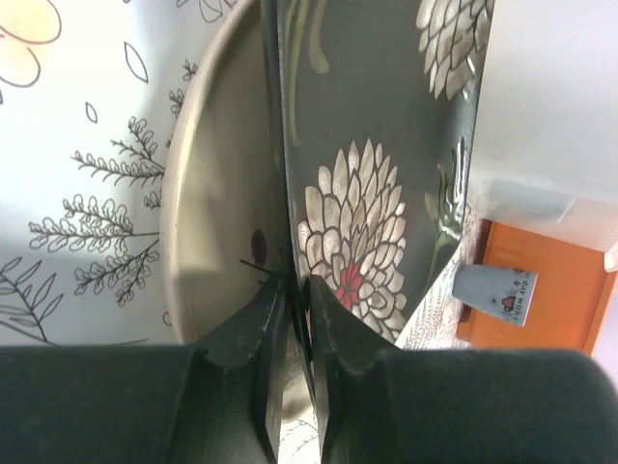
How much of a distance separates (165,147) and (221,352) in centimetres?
6.4

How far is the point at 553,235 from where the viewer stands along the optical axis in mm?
382

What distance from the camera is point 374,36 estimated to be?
0.15m

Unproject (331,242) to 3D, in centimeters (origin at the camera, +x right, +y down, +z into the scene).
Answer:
(1.3, 0.3, 16.3)

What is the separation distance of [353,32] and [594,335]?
1.731 ft

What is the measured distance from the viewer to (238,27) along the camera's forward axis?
10.4 cm

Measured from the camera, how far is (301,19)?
4.55 inches

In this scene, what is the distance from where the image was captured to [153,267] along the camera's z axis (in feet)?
0.37

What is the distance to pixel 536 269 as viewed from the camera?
513 mm

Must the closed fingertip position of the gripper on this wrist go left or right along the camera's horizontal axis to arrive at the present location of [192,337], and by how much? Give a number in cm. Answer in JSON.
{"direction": "left", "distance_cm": 3.3}

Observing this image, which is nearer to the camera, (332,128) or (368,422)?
(368,422)

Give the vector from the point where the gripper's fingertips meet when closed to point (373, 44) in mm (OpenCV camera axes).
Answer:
(30, -95, 3)

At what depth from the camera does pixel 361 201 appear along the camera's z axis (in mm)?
179

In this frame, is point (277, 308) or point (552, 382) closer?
point (552, 382)

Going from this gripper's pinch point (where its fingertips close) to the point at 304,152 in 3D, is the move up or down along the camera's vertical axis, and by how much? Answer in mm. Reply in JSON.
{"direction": "up", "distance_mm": 47}

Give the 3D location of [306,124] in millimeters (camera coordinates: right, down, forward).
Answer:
(2, -39, 131)

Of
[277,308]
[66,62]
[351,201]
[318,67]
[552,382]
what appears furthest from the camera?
[351,201]

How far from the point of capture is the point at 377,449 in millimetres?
41

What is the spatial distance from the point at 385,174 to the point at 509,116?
106 millimetres

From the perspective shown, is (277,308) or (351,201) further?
(351,201)

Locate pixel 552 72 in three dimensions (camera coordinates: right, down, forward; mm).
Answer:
(144, -93, 215)

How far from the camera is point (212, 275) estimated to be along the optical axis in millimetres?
123

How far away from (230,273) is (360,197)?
0.08m

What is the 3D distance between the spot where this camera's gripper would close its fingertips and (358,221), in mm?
49

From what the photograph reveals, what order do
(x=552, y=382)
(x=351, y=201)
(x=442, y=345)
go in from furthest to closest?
(x=442, y=345)
(x=351, y=201)
(x=552, y=382)

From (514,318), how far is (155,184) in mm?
470

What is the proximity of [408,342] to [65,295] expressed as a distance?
1.126 ft
